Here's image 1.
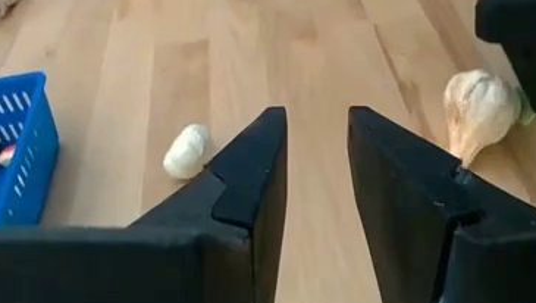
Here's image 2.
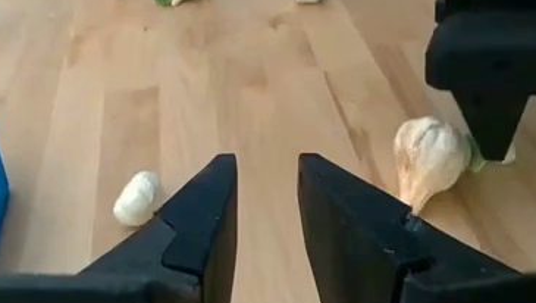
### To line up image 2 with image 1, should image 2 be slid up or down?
up

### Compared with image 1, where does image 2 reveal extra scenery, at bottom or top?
top

